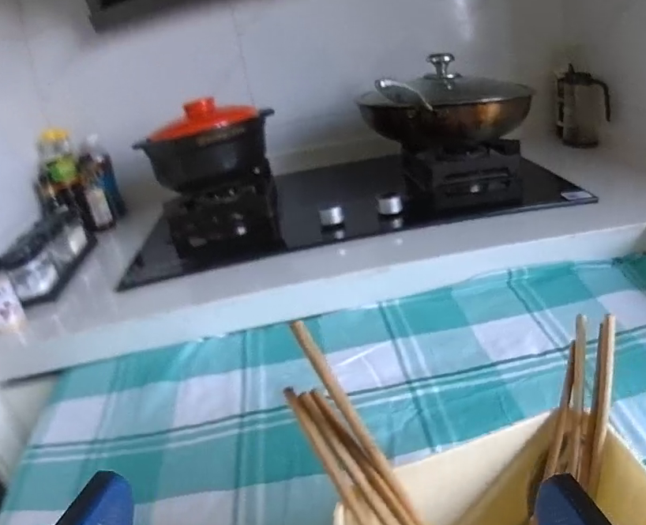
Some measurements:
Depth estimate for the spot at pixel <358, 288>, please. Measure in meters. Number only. 0.599
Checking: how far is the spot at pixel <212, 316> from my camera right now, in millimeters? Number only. 595
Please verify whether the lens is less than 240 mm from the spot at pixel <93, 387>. No
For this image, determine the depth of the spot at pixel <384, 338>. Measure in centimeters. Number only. 54.5
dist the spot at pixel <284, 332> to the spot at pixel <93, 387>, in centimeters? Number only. 25.7
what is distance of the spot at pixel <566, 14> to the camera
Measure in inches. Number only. 38.4
